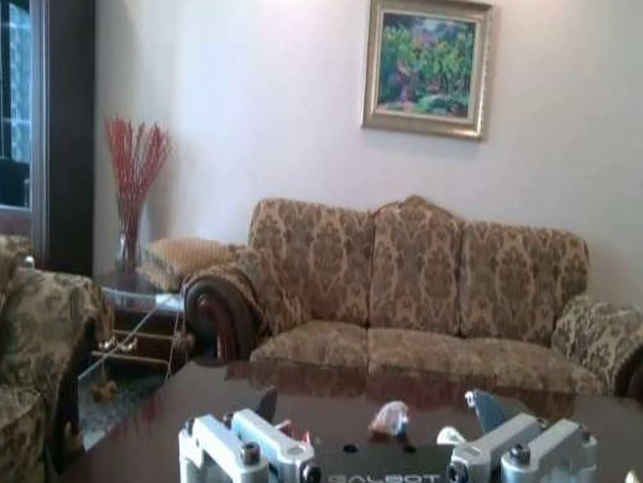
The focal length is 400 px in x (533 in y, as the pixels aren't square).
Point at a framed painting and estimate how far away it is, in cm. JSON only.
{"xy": [427, 63], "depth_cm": 264.5}
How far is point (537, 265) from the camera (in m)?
2.383
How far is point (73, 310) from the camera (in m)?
1.335
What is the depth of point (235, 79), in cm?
269.4
